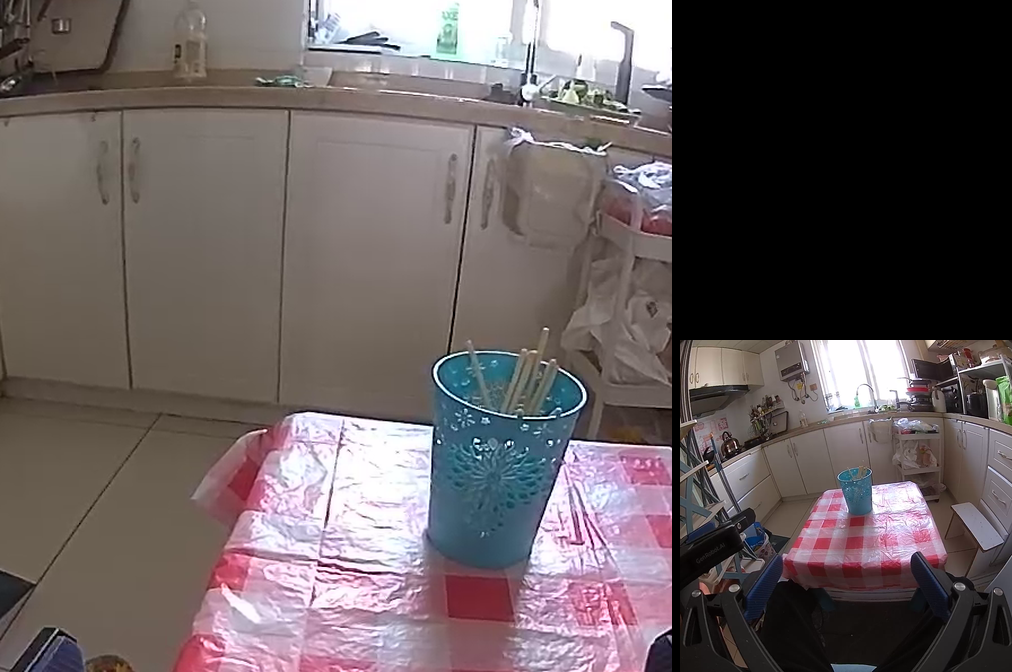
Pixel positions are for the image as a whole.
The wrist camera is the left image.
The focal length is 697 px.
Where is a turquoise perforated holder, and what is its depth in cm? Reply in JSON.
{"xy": [505, 459], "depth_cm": 54.3}
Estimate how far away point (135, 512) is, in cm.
133.7
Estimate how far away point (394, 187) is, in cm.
135.1
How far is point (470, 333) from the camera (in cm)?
148.4
